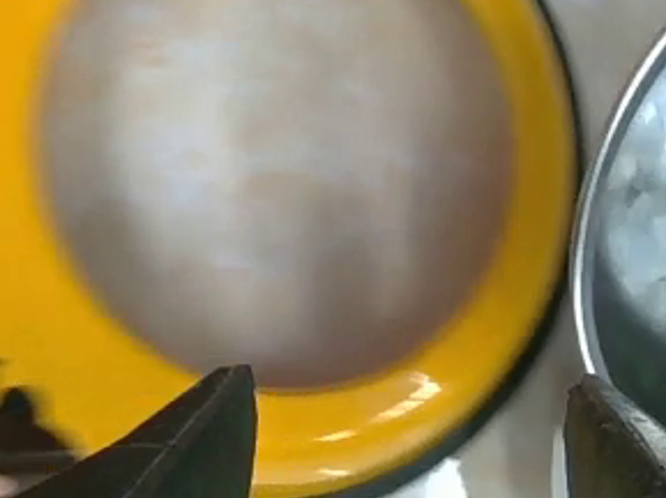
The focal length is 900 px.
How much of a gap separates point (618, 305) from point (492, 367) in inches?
2.70

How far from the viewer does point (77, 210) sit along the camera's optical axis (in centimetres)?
26.3

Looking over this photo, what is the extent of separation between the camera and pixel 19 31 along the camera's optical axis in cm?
21.7

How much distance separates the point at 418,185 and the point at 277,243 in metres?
0.049

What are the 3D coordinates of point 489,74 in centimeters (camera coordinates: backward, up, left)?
(-29.6, 5.7, -5.2)

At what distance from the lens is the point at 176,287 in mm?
269

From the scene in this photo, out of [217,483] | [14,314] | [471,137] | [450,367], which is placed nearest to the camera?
[217,483]

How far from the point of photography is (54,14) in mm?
219

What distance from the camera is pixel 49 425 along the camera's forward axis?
21.7 cm

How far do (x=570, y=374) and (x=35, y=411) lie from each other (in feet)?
0.564

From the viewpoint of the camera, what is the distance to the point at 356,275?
28.2 cm

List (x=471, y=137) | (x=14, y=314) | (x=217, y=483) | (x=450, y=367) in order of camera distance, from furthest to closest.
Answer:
(x=471, y=137) → (x=450, y=367) → (x=14, y=314) → (x=217, y=483)

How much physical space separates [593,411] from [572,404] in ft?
0.038

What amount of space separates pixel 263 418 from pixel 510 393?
0.285 feet

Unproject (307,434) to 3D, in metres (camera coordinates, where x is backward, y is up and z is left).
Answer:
(-0.256, -0.053, 0.007)

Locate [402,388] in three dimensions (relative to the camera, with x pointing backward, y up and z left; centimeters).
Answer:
(-26.7, -4.2, -2.1)

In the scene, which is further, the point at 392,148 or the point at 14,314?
the point at 392,148

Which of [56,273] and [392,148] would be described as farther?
[392,148]

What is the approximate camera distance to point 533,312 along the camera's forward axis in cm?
28.3

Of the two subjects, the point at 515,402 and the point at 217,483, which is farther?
the point at 515,402

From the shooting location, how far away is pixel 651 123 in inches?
8.35

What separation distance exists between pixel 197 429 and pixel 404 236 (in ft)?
0.583

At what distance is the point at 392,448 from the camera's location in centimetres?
26.7
